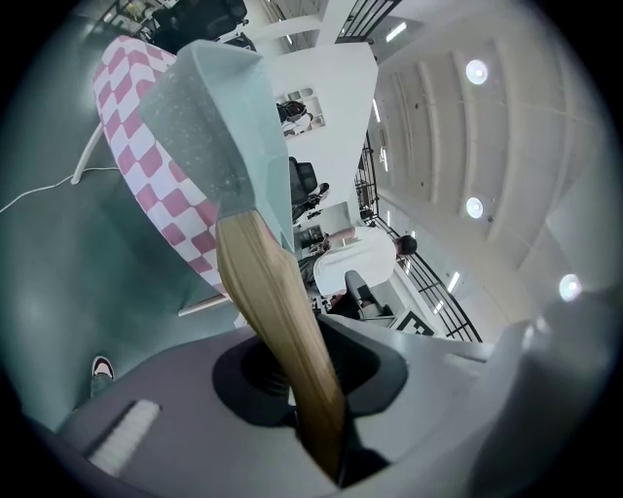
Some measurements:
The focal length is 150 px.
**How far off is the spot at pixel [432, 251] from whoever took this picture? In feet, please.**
17.2

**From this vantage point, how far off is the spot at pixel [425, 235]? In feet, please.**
18.0

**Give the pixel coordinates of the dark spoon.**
not in view

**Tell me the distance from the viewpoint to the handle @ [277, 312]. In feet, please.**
0.2

